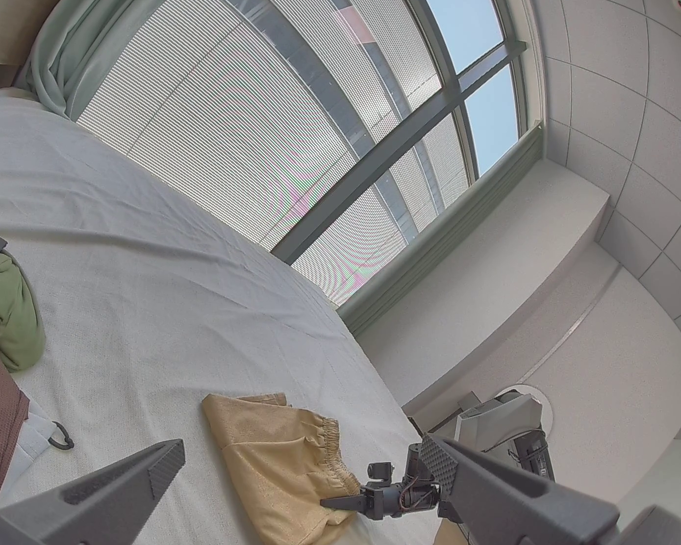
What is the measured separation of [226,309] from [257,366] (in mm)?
167

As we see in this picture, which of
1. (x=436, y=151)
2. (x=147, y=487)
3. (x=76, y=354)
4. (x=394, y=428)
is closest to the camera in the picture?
(x=147, y=487)

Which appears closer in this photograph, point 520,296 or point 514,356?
point 520,296

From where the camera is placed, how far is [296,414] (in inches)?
16.03

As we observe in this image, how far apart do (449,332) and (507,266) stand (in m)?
0.765

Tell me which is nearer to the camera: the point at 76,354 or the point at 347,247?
the point at 76,354

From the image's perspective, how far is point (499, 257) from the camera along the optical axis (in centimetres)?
210.2

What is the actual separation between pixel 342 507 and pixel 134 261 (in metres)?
0.581

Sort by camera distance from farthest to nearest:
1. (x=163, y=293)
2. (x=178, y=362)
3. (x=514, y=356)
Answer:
(x=514, y=356)
(x=163, y=293)
(x=178, y=362)

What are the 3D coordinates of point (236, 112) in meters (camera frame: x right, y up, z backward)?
(-0.440, 0.752, -1.020)

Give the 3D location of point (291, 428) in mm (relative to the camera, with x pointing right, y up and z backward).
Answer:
(-77, -263, -375)

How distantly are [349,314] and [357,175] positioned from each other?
1081 mm

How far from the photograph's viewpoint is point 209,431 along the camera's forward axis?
0.274 m

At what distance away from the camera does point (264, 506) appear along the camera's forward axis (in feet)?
0.689

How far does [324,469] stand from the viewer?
1.145ft

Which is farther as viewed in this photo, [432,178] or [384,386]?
[432,178]

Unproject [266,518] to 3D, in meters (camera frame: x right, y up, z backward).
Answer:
(-0.075, -0.279, -0.198)

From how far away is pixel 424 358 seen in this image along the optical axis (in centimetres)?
203.1

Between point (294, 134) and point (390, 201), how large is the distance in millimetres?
824

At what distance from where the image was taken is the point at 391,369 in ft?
6.866

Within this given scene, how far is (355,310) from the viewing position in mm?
2094

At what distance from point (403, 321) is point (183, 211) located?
192.3 cm

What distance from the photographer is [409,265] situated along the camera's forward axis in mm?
2112
